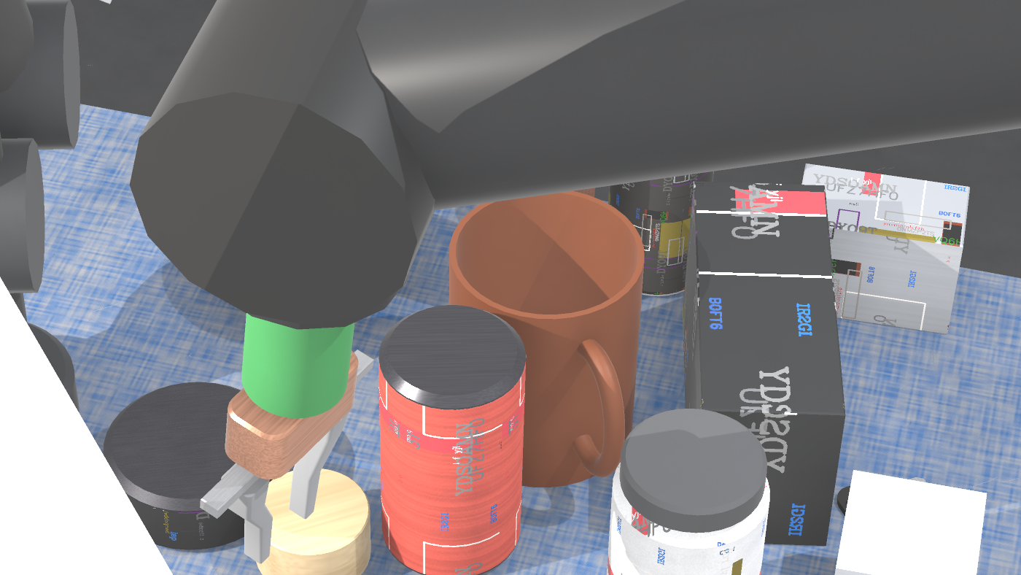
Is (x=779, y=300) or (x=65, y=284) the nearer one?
(x=779, y=300)

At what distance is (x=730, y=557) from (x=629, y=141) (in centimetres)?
33.7

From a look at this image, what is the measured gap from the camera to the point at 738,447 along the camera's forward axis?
3.793 feet

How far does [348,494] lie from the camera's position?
4.130 ft

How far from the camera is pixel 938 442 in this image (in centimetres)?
133.2

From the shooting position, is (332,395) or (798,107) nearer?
(798,107)

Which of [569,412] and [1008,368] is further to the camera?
[1008,368]

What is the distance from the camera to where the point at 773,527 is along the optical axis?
127.2 centimetres

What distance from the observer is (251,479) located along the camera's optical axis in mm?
1040

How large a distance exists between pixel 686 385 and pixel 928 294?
138 millimetres

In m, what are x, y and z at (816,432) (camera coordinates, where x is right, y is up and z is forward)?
(0.140, -0.066, 1.227)

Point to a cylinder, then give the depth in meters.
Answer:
[320, 534], 1.240 meters

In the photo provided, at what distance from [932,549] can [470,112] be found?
1.384 feet

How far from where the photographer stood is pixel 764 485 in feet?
3.78

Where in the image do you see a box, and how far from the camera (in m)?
[893, 246], 1.356 m

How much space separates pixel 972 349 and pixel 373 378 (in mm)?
308

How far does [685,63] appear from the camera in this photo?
33.12 inches

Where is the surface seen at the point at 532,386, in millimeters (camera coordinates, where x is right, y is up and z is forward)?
(10, -46, 1258)

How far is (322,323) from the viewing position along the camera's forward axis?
95.9 cm
